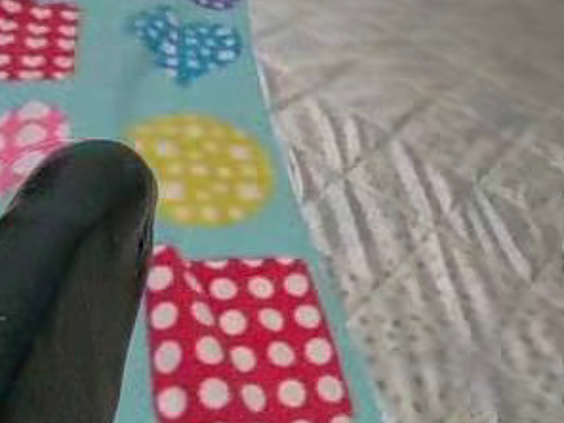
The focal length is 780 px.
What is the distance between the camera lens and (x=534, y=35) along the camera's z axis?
39.79 inches

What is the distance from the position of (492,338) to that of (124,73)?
1.313 ft

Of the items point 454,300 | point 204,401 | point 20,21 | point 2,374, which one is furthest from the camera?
point 20,21

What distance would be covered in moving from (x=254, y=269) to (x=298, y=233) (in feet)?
0.188

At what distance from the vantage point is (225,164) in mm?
667

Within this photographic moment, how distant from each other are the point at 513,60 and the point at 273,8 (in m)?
0.307

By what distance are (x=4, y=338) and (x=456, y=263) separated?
1.996 feet

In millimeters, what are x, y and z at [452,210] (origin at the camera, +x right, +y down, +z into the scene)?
(155, -1, 698)

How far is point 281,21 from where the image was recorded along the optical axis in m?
0.871

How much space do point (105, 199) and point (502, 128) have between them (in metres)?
0.779

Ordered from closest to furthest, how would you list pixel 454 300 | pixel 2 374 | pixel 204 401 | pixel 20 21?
pixel 2 374 → pixel 204 401 → pixel 454 300 → pixel 20 21

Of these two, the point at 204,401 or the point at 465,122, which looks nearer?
the point at 204,401

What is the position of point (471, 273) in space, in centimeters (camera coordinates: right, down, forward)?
(15.8, 5.1, 64.4)

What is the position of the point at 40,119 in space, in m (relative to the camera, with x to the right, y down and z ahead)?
(-0.198, -0.077, 0.651)

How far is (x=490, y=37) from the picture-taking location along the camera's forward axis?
97.3 centimetres

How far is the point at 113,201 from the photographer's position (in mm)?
88

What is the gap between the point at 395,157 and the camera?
28.96 inches

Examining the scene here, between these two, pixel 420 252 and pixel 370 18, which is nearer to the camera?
pixel 420 252

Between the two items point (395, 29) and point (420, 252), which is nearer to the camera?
point (420, 252)

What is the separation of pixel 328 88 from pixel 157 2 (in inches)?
8.26

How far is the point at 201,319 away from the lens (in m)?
0.533

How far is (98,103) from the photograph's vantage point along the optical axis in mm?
680

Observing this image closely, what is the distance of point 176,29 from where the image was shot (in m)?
0.800
